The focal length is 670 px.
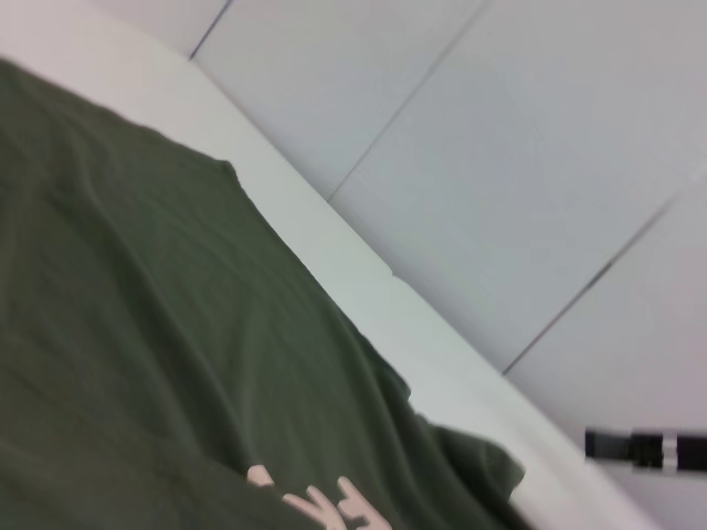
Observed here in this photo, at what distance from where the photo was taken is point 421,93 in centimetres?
100.8

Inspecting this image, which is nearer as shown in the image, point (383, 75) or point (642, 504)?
point (642, 504)

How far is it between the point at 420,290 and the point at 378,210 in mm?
143

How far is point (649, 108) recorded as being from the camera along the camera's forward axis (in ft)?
2.82

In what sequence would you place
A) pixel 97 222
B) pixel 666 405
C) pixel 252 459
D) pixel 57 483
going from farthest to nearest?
pixel 666 405 → pixel 97 222 → pixel 252 459 → pixel 57 483

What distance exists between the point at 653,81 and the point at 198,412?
2.461 ft

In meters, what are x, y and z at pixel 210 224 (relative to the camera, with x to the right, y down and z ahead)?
(-0.125, -0.041, 0.621)

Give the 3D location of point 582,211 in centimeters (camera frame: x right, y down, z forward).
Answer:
(31.1, -7.6, 89.1)

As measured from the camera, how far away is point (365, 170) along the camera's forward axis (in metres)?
1.04

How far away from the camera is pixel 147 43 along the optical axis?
1065 mm

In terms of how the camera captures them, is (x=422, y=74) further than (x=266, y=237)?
Yes

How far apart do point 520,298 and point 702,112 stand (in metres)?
0.32

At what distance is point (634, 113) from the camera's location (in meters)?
0.87

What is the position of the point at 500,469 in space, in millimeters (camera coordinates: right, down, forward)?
(118, 154, 519)

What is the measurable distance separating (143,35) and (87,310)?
0.83 metres

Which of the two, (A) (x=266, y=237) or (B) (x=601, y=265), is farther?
(B) (x=601, y=265)

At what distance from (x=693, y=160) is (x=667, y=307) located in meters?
0.18

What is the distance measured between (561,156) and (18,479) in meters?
0.81

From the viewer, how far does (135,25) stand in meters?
1.08

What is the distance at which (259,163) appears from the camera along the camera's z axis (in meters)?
0.94

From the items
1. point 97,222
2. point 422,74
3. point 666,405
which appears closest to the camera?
point 97,222

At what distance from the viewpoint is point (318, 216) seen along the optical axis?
0.94 metres

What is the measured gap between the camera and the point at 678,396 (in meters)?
0.83
